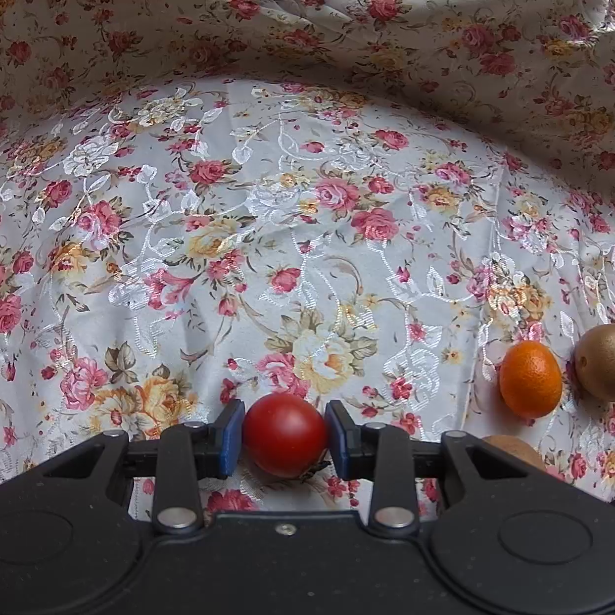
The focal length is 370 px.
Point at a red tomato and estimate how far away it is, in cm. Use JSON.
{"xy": [285, 436], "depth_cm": 12.7}
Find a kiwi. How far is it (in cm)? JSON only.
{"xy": [604, 349], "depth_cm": 15.8}
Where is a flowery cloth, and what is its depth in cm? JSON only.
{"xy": [150, 213], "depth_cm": 20.2}
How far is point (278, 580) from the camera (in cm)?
4.6
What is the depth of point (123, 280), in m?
0.183
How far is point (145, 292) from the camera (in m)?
0.181
